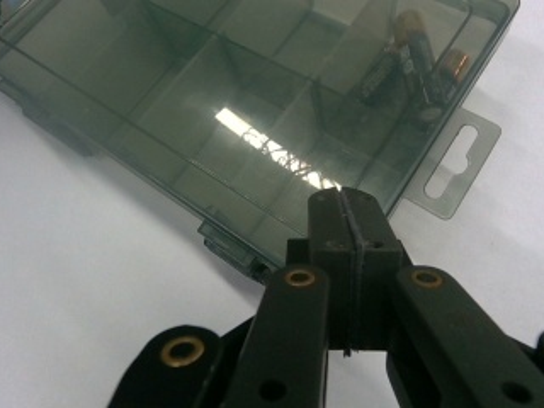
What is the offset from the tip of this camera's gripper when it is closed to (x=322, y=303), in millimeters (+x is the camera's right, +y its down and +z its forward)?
(-10, 11, -46)

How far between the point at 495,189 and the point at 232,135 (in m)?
0.123

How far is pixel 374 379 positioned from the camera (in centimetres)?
13.9

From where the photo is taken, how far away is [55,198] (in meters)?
0.198

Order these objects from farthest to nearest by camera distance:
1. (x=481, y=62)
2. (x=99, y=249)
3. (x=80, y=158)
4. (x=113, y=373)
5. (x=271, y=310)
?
(x=80, y=158)
(x=99, y=249)
(x=113, y=373)
(x=481, y=62)
(x=271, y=310)

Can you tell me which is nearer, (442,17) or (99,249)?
(442,17)

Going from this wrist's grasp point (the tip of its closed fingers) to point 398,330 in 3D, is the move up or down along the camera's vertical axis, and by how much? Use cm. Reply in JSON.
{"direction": "down", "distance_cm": 1.9}

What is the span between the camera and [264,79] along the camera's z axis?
0.190m

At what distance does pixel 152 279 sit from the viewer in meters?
0.172

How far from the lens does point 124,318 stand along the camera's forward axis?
0.169m

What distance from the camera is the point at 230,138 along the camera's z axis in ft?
0.598

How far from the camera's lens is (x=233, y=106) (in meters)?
0.188

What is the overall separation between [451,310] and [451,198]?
0.108 meters

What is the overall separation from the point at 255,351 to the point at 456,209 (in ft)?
0.425

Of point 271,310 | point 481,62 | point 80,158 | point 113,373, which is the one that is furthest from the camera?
point 80,158

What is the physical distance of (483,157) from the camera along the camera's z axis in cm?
15.8

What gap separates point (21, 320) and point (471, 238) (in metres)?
0.204

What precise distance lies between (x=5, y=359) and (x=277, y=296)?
16.7 cm

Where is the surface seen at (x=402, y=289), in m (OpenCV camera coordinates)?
(0.025, 0.016, 0.068)

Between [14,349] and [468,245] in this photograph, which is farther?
[14,349]

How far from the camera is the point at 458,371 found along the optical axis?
48mm

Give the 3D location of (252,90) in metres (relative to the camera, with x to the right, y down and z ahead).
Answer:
(-0.010, -0.057, 0.189)

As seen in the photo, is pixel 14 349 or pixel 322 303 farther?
pixel 14 349

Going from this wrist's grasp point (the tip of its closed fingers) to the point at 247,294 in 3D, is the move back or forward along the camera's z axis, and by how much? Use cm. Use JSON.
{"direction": "forward", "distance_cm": 4.9}

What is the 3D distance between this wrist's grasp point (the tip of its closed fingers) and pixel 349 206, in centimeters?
1.1

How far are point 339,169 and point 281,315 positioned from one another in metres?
0.113

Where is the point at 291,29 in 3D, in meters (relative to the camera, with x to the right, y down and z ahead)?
(0.011, -0.093, 0.195)
